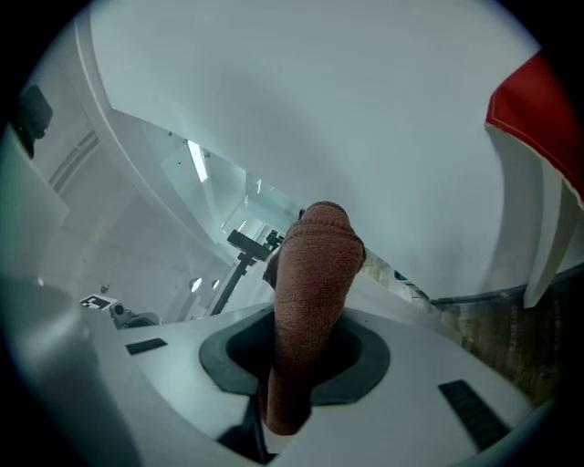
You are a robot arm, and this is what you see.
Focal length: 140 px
> Out of the cloth at x=310, y=273 and point x=405, y=230, which is closer in?
A) point x=405, y=230 B) the cloth at x=310, y=273
B)
> Tell me if the glossy white dispenser wall at x=301, y=109 is nearer to the camera than 30 cm.
A) Yes B) No
A)
> Depth-wise, point x=286, y=212 or point x=391, y=141: which comes first?
A) point x=286, y=212 B) point x=391, y=141
B)
> Give me the range from the camera to point x=212, y=136.
A) 27 cm B) 13 cm
A)
> Depth of point x=320, y=148 minus depth of point x=391, y=155?
A) 3 cm B) 4 cm
B)
